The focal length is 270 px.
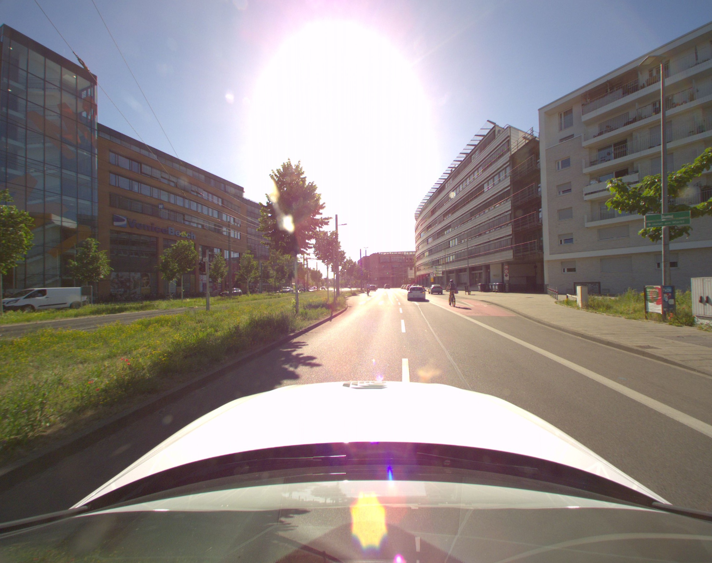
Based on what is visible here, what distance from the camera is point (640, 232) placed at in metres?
11.1

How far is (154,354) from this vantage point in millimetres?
5390

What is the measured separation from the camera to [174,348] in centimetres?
552

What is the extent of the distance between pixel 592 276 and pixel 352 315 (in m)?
28.8

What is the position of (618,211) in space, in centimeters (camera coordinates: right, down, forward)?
(1262, -332, 1305)

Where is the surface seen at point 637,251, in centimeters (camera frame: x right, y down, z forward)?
(2537, -255, 2443)

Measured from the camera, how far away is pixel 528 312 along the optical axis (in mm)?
12823

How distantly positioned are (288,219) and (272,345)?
221 inches

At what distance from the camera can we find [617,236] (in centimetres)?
2587

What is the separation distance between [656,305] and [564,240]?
980 inches

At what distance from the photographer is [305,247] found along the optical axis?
1100cm

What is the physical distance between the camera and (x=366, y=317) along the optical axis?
39.7ft

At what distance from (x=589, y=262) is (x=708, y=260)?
7626mm

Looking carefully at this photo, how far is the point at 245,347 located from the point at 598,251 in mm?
34032

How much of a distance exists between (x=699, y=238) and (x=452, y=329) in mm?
27840

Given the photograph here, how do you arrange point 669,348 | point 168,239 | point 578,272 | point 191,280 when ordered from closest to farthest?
point 669,348
point 578,272
point 168,239
point 191,280

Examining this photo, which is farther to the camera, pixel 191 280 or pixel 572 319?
pixel 191 280

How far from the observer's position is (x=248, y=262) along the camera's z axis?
35859 mm

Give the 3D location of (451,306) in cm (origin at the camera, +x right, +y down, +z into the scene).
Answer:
(626, 181, 1844)

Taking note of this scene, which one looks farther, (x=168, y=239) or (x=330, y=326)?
(x=168, y=239)

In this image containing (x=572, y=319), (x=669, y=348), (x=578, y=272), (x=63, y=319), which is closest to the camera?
(x=669, y=348)

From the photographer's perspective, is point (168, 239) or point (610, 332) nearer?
point (610, 332)

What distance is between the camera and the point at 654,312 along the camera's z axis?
918 cm
